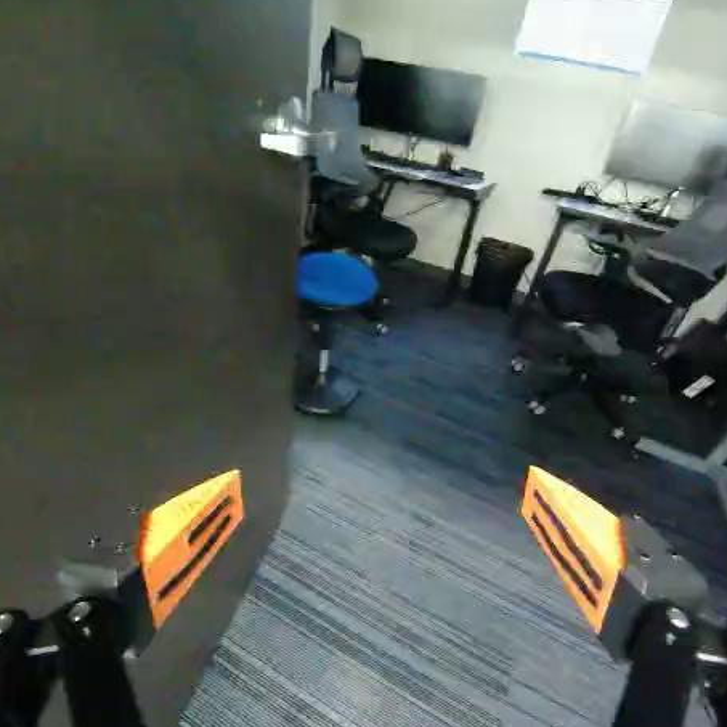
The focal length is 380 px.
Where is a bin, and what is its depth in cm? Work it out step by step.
Pixel: (498, 270)
Opposite edges: (473, 268), (519, 279)
Apparent size = √((519 - 473)² + (279 - 268)²) = 47 px
True size ≈ 32.7 cm
Depth = focal length × true size / apparent size = 380 × 32.7 / 47 = 264.4 cm
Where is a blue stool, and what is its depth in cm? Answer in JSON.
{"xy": [336, 281], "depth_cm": 128.2}
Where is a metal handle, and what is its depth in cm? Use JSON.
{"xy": [299, 142], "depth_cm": 51.8}
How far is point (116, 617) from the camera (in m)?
0.107
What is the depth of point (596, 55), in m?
2.098
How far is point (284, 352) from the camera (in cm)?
82.7
